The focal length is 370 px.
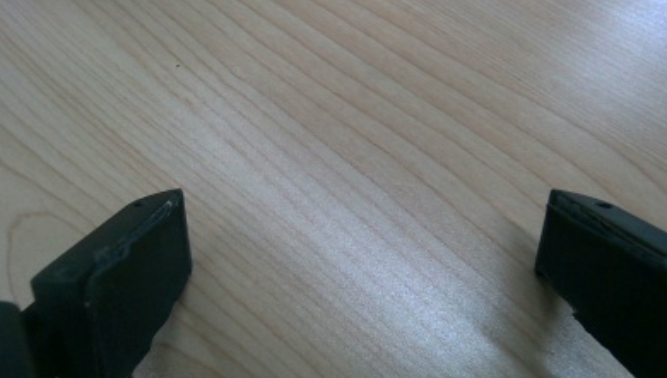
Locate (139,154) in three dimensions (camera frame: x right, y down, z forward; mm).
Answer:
(-60, -11, 113)

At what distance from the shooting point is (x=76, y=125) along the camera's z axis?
118mm

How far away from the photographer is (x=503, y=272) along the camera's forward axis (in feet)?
0.322

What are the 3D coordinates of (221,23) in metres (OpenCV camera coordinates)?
(-0.042, -0.063, 0.138)

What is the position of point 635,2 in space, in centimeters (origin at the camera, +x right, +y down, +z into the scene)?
(11.8, -7.3, 14.5)

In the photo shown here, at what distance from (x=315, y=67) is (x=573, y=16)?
0.334 feet

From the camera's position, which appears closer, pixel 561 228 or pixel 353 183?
pixel 561 228

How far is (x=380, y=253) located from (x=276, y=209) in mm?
32

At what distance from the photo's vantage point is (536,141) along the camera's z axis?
0.116 m

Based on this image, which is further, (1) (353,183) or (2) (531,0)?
(2) (531,0)

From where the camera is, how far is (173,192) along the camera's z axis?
8.3 centimetres

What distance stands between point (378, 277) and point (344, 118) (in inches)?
2.02

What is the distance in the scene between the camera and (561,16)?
14.1 cm

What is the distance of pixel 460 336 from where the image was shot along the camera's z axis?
91mm

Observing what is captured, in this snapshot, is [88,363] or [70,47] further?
[70,47]

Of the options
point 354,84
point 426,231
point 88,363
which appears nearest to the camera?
point 88,363

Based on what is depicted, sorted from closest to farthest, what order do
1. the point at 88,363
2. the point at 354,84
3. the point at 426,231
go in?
the point at 88,363 → the point at 426,231 → the point at 354,84

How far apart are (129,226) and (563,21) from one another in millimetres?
161

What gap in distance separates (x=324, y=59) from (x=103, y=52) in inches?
3.15

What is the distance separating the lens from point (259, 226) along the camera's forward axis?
0.103 metres

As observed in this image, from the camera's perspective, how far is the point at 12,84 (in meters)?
0.125

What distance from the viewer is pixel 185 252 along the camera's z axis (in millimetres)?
87

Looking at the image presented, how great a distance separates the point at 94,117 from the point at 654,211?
0.172 m
